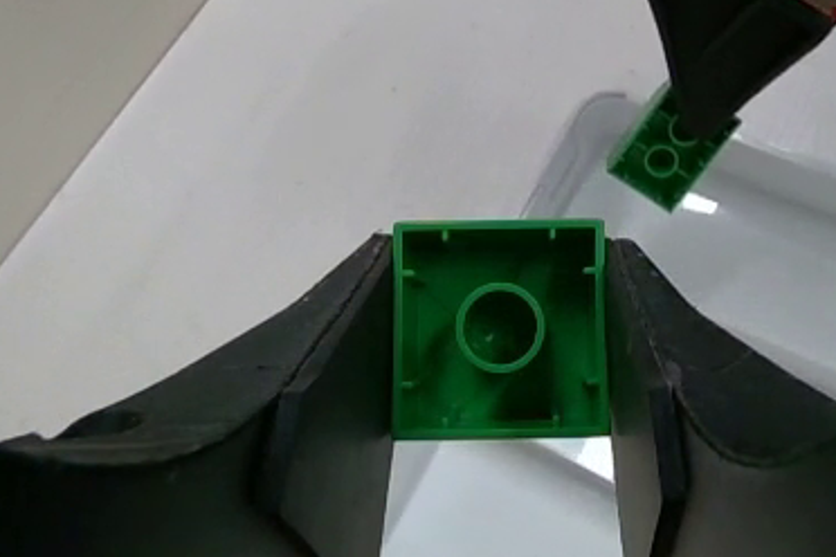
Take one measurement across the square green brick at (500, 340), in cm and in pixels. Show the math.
Real span ≈ 3.3 cm
Edge pixels: (500, 221), (500, 439)
Span in pixels = 439 − 221 = 218 px
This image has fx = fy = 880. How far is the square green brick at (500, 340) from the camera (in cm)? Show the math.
Depth = focal length × real span / span in pixels = 880 × 3.3 / 218 = 13.3 cm
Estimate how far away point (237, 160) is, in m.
0.509
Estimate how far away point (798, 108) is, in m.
0.459
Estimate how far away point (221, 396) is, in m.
0.082
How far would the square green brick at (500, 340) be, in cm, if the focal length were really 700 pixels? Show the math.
Depth = focal length × real span / span in pixels = 700 × 3.3 / 218 = 10.6 cm
